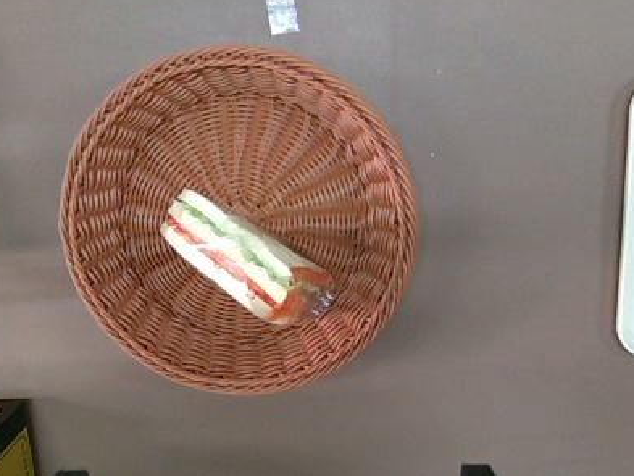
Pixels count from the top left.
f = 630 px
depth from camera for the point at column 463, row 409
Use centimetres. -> Approx. 61.1 cm.
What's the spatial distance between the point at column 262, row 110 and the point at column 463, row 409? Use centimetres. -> Approx. 34.4 cm.
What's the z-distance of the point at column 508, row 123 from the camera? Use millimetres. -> Approx. 556 mm.
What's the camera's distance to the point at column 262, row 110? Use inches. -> Approx. 21.3 in.
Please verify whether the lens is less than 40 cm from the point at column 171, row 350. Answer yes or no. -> No.
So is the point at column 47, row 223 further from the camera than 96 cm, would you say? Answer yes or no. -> No.
